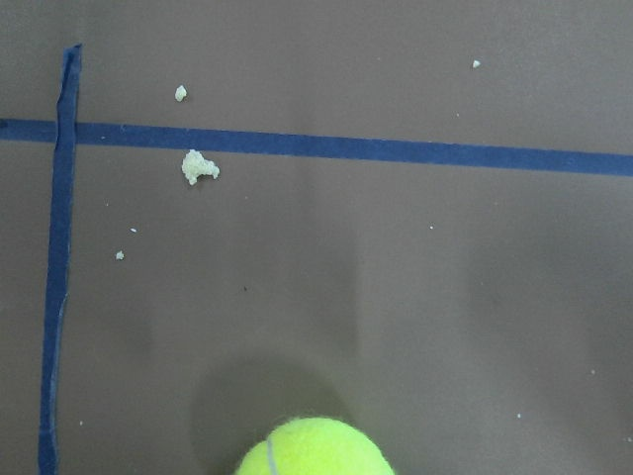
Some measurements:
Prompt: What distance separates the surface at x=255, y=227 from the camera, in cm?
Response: Looks like 21.1 cm.

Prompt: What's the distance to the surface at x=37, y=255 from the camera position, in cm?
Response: Around 21.0 cm.

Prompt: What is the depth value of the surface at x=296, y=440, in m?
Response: The depth is 0.174 m.

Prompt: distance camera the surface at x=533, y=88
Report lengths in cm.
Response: The depth is 21.2 cm.

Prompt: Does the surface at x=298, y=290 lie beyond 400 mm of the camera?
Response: nope

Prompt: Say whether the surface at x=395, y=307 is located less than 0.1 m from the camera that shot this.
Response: nope

